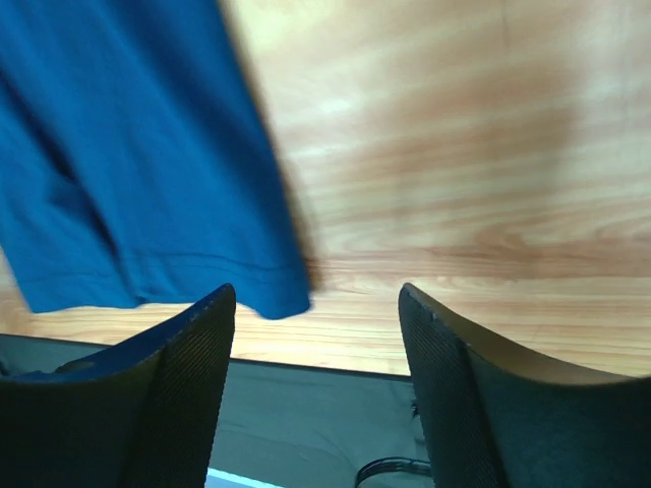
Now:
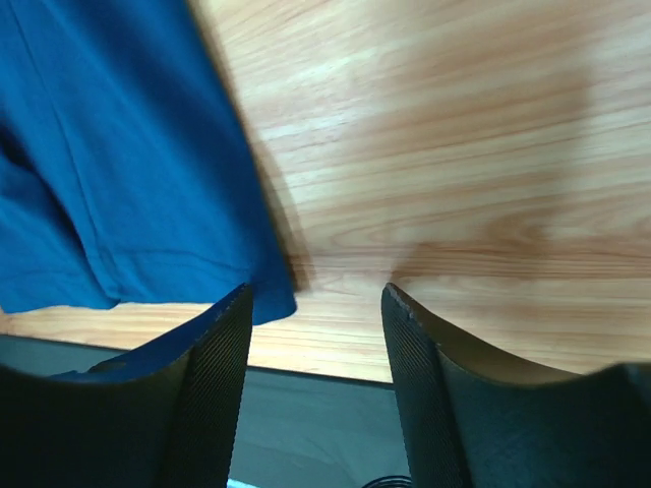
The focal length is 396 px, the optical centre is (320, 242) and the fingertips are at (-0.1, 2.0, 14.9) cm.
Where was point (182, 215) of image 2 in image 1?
[214, 221]
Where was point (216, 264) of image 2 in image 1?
[244, 265]
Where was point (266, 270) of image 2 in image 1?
[287, 271]
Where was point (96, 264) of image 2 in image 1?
[130, 266]
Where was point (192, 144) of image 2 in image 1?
[230, 160]
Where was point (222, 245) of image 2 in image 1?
[249, 248]
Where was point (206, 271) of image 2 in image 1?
[233, 272]
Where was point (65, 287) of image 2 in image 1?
[94, 288]
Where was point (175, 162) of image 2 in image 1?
[214, 175]
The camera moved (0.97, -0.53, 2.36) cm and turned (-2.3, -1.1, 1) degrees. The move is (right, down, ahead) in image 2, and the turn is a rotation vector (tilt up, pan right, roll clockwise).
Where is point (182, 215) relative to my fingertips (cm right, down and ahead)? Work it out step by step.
Same point in image 1: (214, 221)
Lens distortion: small
Corrected for the turn = (214, 221) rotated by (2.3, 1.1, -1) degrees = (221, 207)
Parallax in x = 221 - 182 = 39 px
Pixels from centre = 221 - 320 = -99 px
Depth = (focal length * move right - pixels from centre * move ahead) / parallax = (396 * 0.97 - (-99) * 2.36) / 39 = (384.12 - (-233.64)) / 39 = 617.76 / 39 = 15.8 cm
Right of the camera = (x - centre x) * depth / focal length = (182 - 320) * 15.8 / 396 = -5.5 cm
Down from the camera = (y - centre y) * depth / focal length = (215 - 242) * 15.8 / 396 = -1.1 cm
From the fingertips = (right, down, depth) - fingertips = (-5.5, -1.1, 15.8) - (-0.1, 2.0, 14.9) = (-5.4, -3.1, 0.9) cm
If I closed now, would that point be between the fingertips? no
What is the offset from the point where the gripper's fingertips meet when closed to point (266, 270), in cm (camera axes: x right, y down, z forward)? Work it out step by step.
Same point in image 1: (287, 271)
Lens distortion: small
Corrected for the turn = (287, 271) rotated by (2.3, 1.1, -1) degrees = (295, 256)
Parallax in x = 295 - 266 = 29 px
Pixels from centre = 295 - 320 = -25 px
Depth = (focal length * move right - pixels from centre * move ahead) / parallax = (396 * 0.97 - (-25) * 2.36) / 29 = (384.12 - (-59)) / 29 = 443.12 / 29 = 15.3 cm
Right of the camera = (x - centre x) * depth / focal length = (266 - 320) * 15.3 / 396 = -2.1 cm
Down from the camera = (y - centre y) * depth / focal length = (270 - 242) * 15.3 / 396 = 1.1 cm
From the fingertips = (right, down, depth) - fingertips = (-2.1, 1.1, 15.3) - (-0.1, 2.0, 14.9) = (-2.0, -0.9, 0.4) cm
If I closed now, would that point be between the fingertips? maybe
